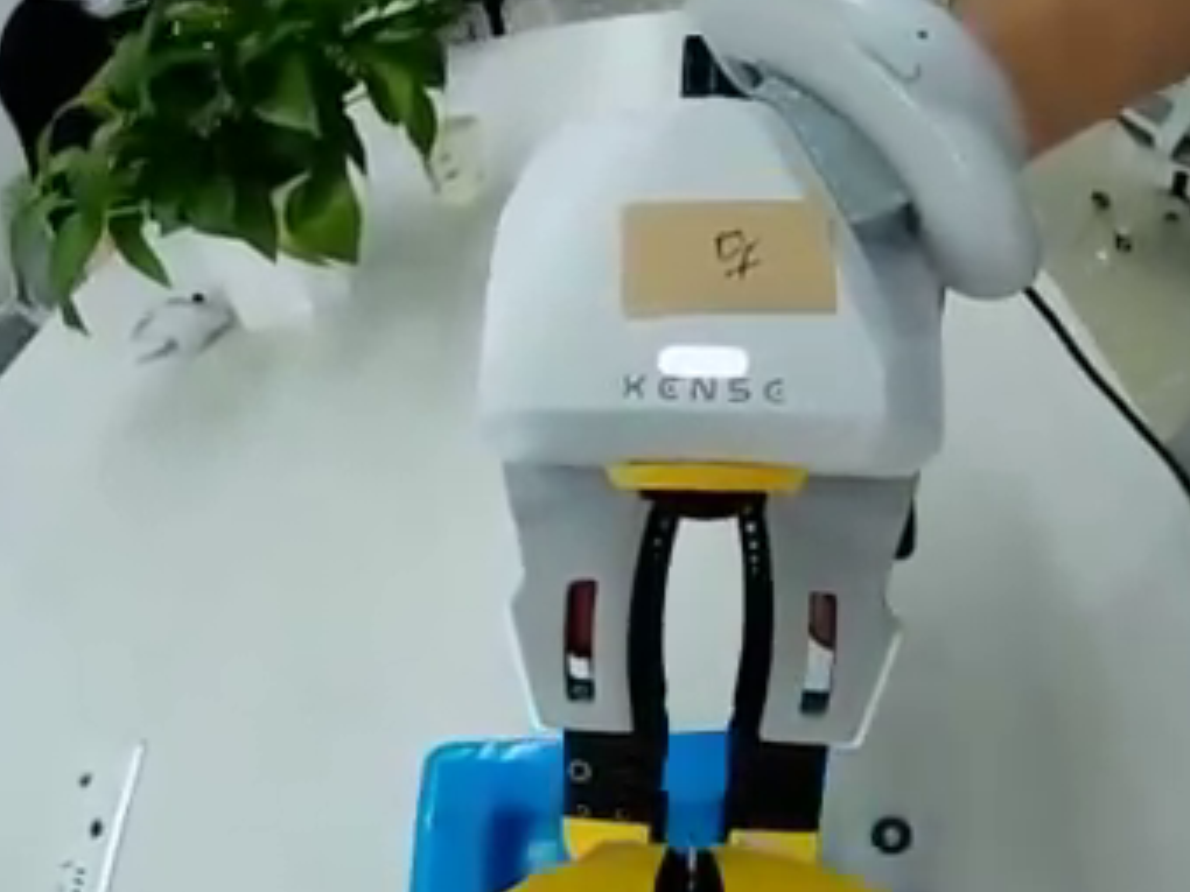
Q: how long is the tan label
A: About 0.025 m.
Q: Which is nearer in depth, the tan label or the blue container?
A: Going with the tan label.
